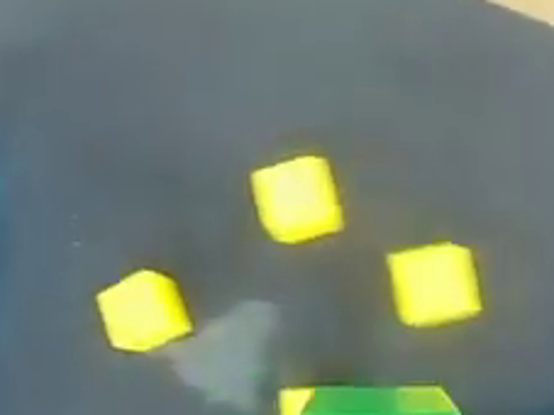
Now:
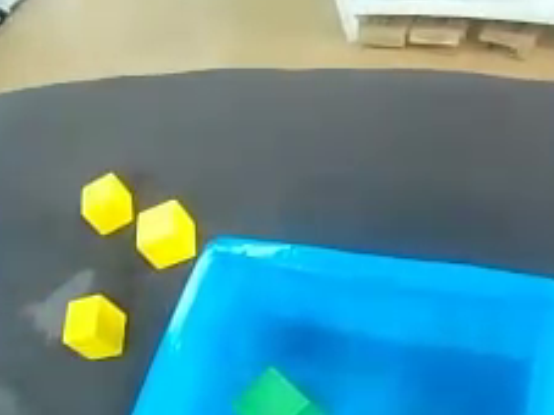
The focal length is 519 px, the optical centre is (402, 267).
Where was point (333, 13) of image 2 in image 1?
out of view
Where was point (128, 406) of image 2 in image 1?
out of view
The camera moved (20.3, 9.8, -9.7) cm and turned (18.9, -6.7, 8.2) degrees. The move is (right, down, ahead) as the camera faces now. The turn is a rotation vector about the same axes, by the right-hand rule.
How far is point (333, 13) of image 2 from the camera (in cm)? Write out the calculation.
In image 1: out of view, so can't triangulate
Depth ~ 173.7 cm
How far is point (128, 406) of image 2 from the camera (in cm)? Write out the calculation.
In image 1: out of view, so can't triangulate
Depth ~ 28.1 cm
